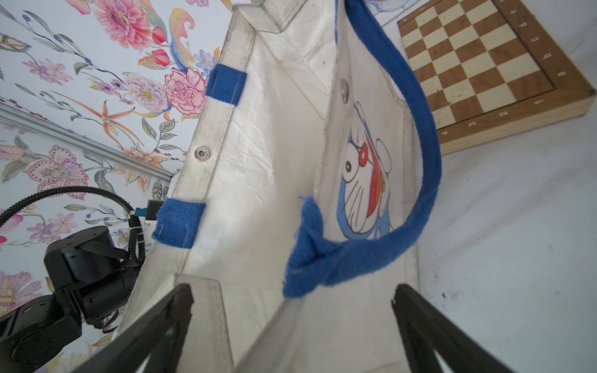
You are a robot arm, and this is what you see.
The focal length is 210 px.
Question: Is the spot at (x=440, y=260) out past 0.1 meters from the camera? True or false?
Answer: true

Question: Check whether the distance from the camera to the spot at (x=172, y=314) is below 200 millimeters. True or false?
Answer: true

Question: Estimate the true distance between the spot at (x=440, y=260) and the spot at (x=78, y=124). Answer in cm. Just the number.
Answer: 102.2

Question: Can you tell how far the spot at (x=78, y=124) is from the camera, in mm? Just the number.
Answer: 694

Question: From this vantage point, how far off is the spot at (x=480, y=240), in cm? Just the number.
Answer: 21.8

